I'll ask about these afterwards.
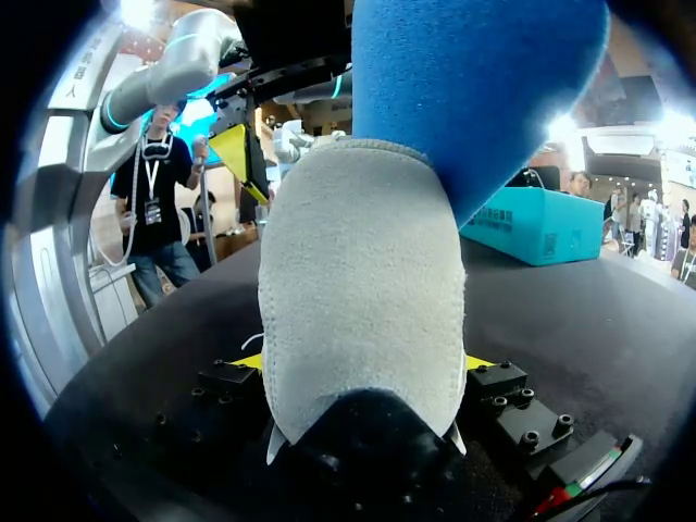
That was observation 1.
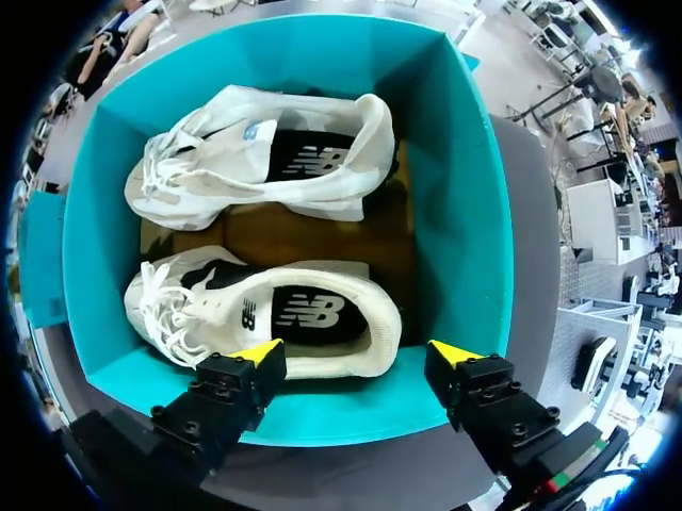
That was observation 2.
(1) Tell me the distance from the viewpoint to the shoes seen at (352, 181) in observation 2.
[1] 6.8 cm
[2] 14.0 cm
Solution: 2
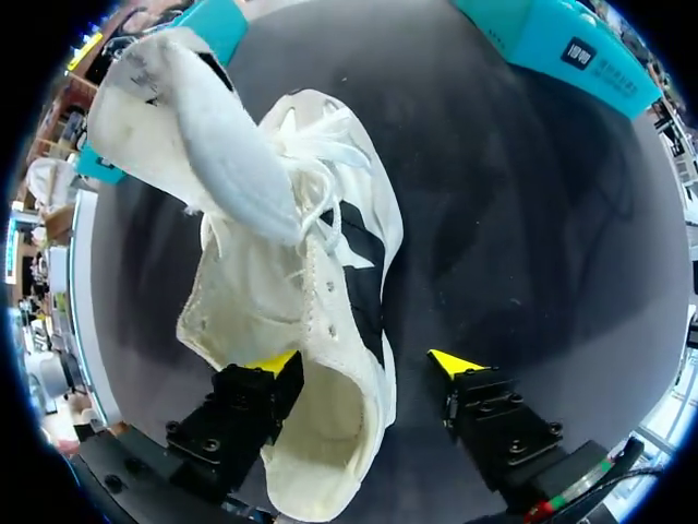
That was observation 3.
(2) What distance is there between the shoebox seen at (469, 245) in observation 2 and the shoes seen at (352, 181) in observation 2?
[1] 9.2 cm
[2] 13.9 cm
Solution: 1
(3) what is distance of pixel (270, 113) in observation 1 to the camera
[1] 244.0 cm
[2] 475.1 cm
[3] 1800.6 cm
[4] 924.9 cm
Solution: 2
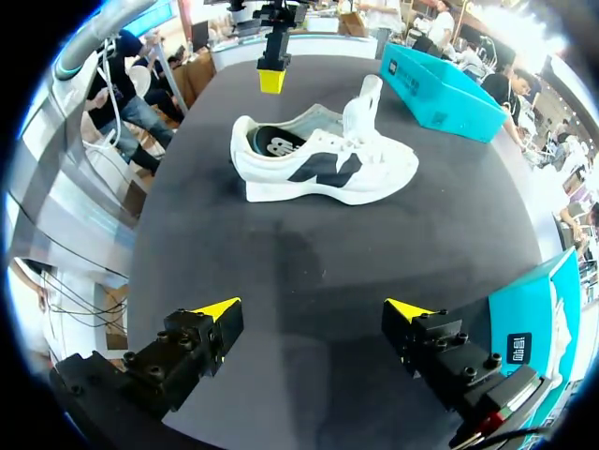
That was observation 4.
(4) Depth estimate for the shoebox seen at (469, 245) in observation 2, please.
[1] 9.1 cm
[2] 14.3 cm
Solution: 2
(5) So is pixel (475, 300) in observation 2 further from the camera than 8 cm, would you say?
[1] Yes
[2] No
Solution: 1
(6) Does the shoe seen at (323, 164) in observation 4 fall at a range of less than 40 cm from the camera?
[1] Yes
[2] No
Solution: 1
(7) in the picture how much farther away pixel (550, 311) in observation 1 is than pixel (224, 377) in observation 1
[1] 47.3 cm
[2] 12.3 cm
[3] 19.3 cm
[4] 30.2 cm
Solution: 2
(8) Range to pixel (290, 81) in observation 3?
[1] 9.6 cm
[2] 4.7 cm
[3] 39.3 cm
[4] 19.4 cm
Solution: 4
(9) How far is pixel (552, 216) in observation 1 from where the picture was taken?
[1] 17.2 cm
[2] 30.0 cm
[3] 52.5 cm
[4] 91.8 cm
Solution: 2
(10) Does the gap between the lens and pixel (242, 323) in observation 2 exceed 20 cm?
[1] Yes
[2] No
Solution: 2
